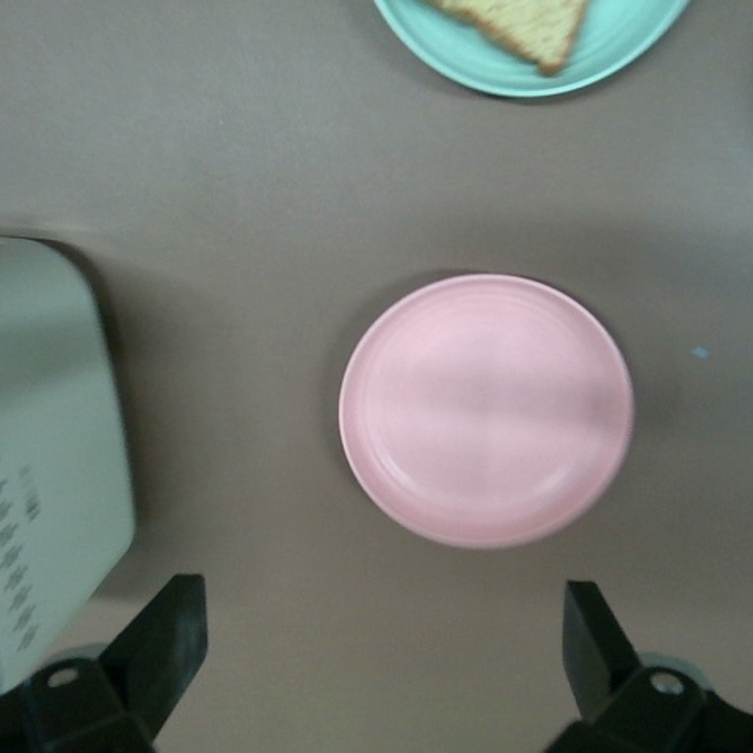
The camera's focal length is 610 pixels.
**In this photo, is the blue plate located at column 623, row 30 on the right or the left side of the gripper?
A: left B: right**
B

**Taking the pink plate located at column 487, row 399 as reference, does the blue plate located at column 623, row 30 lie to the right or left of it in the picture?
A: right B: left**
A

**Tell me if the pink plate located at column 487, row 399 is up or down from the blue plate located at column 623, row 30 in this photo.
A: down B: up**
A

